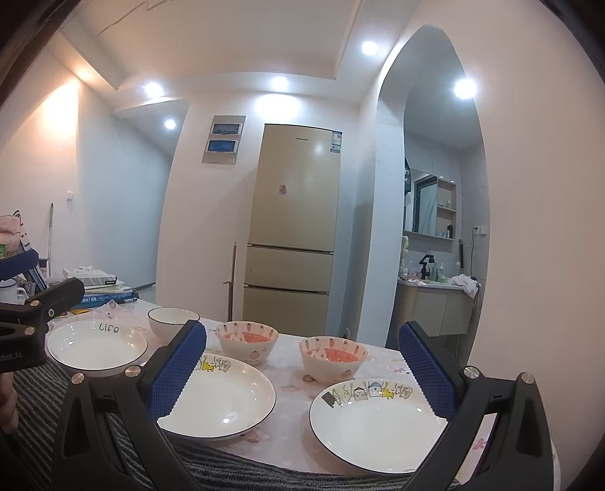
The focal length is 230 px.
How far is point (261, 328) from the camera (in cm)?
46.9
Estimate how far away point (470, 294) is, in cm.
148.2
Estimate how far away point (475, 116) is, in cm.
134.2
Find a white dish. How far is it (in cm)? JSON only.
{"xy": [379, 425], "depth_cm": 24.0}
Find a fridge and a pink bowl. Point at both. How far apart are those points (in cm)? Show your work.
Fridge: at (293, 222), depth ≈ 136.6 cm
Pink bowl: at (339, 355), depth ≈ 42.5 cm
Gap in the image plane ≈ 40.9 cm
Depth gap = 136.6 − 42.5 = 94.1 cm
Total distance = √(gap in the image plane² + depth gap²) = √(40.9² + 94.1²) = 102.6 cm
